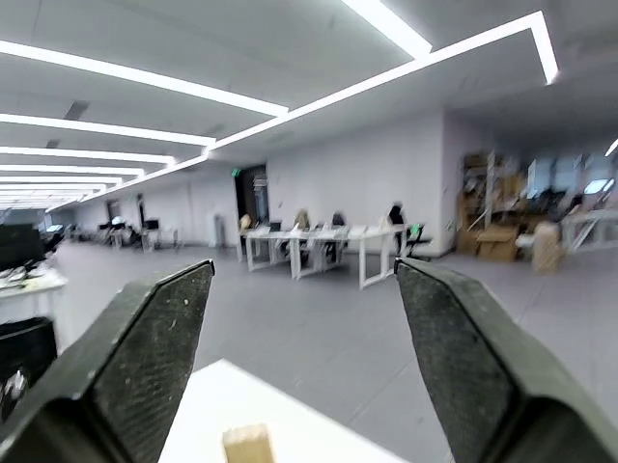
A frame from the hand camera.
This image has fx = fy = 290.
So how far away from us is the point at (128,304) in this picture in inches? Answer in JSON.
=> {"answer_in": 2.5}
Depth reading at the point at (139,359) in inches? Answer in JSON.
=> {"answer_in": 2.4}
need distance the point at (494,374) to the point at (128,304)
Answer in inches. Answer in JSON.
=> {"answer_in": 3.0}
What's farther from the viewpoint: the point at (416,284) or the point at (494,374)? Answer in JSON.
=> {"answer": "point at (416,284)"}
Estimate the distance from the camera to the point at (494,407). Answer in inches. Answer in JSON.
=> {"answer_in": 2.2}
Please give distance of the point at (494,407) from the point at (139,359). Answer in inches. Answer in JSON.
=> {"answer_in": 2.8}
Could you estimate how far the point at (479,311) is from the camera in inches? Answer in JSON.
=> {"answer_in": 2.5}
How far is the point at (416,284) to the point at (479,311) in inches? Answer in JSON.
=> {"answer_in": 0.9}
